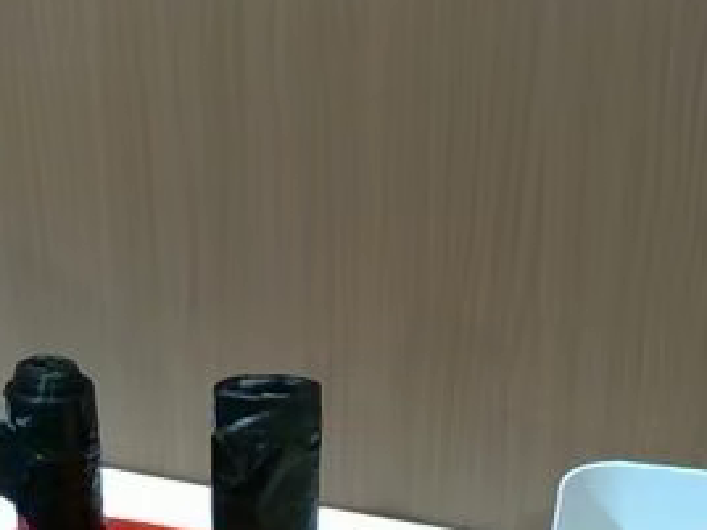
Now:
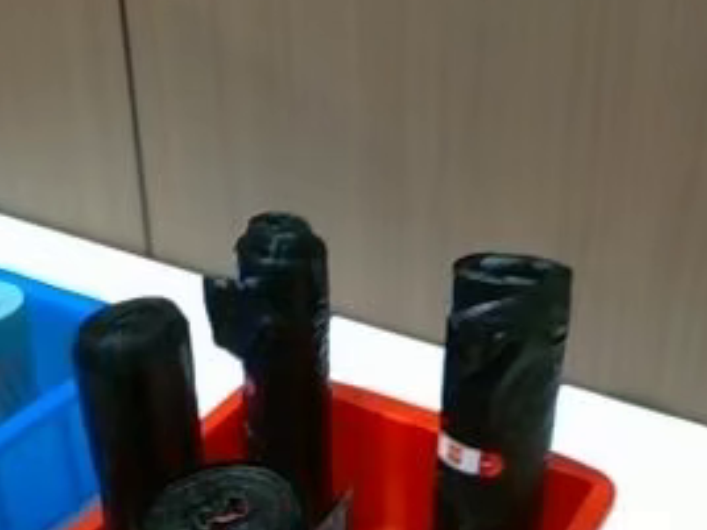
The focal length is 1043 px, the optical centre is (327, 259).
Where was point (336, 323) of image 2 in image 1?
[104, 469]
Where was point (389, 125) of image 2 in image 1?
[141, 276]
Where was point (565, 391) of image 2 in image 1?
[323, 508]
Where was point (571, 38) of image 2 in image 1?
[301, 187]
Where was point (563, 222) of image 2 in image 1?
[308, 354]
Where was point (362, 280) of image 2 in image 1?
[124, 428]
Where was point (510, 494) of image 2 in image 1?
out of view
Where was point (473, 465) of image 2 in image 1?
out of view
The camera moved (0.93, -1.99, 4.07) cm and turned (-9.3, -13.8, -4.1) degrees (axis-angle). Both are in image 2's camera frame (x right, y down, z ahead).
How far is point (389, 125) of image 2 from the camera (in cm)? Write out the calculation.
Same point in image 1: (141, 276)
Lens distortion: small
With the camera's turn undone = (141, 276) rotated by (9.3, 13.8, 4.1) degrees = (399, 101)
Shift in y = 101 − 125 = -24 px
Pixels from centre = 101 − 259 = -158 px
Depth = (focal length × move down − pixels from centre × move ahead) ÷ shift = (1043 × (-1.99) − (-158) × 4.07) ÷ (-24) = (-2075.57 − (-643.06)) ÷ (-24) = -1432.51 ÷ (-24) = 59.7 cm
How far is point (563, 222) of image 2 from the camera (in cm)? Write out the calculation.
Same point in image 1: (308, 354)
Lens distortion: small
With the camera's turn undone = (308, 354) rotated by (9.3, 13.8, 4.1) degrees = (562, 191)
Shift in y = 191 − 222 = -31 px
Pixels from centre = 191 − 259 = -68 px
Depth = (focal length × move down − pixels from centre × move ahead) ÷ shift = (1043 × (-1.99) − (-68) × 4.07) ÷ (-31) = (-2075.57 − (-276.76)) ÷ (-31) = -1798.81 ÷ (-31) = 58.0 cm
